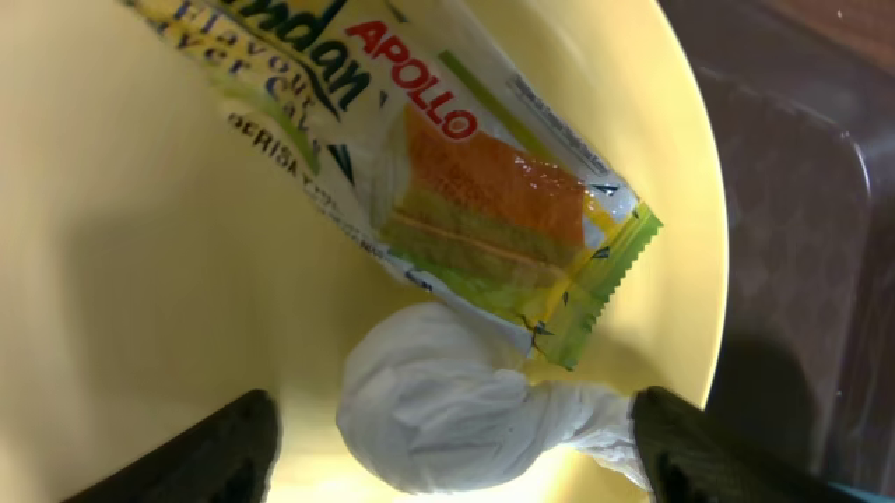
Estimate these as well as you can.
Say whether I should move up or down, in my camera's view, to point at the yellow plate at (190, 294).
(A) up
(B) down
A
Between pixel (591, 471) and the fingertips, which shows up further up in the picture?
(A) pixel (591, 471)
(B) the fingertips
B
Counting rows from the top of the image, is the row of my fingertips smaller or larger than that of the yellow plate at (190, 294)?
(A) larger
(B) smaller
A
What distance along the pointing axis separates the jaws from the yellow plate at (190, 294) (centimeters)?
0.9 centimetres
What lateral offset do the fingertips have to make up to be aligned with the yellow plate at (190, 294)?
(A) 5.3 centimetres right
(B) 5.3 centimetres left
B
